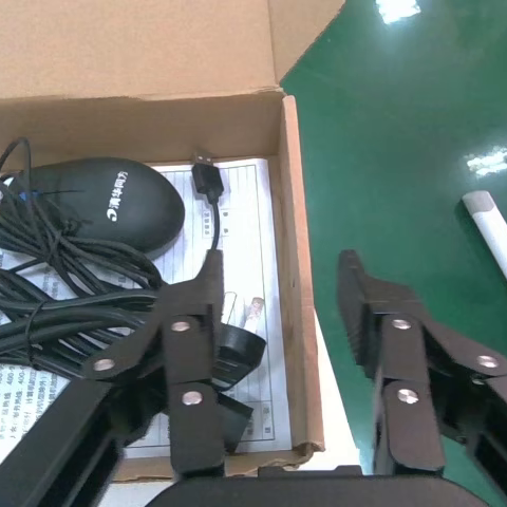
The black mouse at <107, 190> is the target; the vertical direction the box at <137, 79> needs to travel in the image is down.
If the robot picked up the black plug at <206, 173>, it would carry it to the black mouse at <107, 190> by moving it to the left in the frame.
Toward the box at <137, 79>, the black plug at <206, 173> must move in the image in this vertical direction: up.
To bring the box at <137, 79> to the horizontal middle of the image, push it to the right.
